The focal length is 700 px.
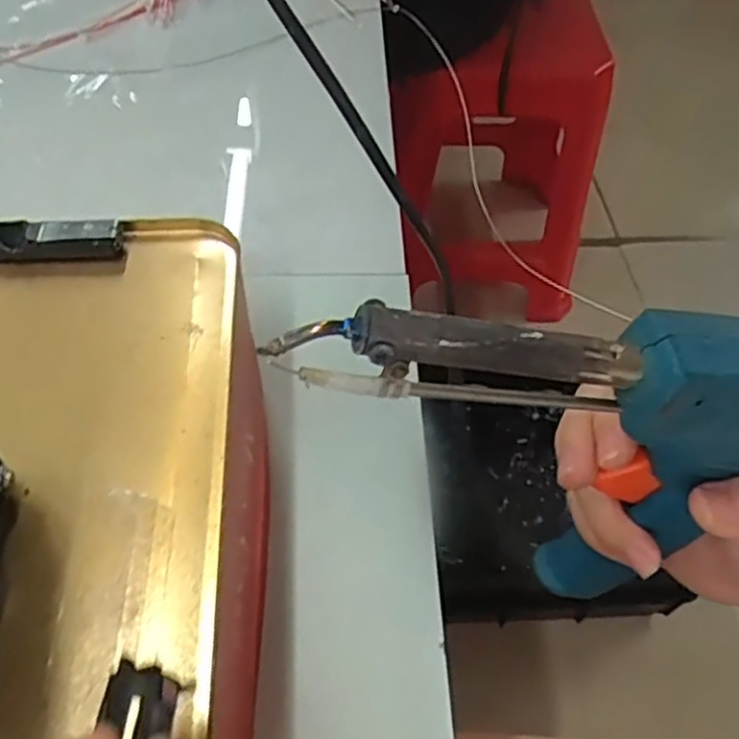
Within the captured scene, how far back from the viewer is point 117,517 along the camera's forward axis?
217 mm

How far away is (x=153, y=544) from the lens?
0.693ft

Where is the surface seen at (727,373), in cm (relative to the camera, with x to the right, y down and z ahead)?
(9.5, 0.1, 19.5)

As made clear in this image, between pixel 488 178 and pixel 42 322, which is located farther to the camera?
pixel 488 178

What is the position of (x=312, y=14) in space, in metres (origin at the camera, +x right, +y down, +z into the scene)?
(-0.042, -0.261, 0.504)

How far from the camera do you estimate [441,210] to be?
126.1 centimetres

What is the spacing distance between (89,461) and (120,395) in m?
0.029

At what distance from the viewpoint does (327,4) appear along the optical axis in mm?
504

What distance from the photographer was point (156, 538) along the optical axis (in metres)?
0.213

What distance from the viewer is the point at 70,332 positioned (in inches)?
10.44

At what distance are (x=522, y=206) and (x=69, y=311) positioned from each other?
1327mm

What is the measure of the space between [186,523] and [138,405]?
0.168 ft

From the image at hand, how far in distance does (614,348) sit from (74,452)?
0.567 feet

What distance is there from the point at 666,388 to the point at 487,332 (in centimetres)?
5.2

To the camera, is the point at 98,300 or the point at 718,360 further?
the point at 98,300

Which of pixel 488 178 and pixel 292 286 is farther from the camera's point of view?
pixel 488 178

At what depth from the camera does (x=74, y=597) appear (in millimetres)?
204

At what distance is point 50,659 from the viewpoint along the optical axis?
0.634 feet

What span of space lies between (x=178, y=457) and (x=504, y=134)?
1.268 meters

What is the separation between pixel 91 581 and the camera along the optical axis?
207 millimetres

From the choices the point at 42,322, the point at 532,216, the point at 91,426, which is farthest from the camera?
the point at 532,216

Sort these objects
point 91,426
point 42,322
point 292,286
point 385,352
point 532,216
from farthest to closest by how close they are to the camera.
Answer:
point 532,216
point 292,286
point 42,322
point 91,426
point 385,352

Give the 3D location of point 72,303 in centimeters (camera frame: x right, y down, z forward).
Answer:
(-11.8, -2.6, 27.1)
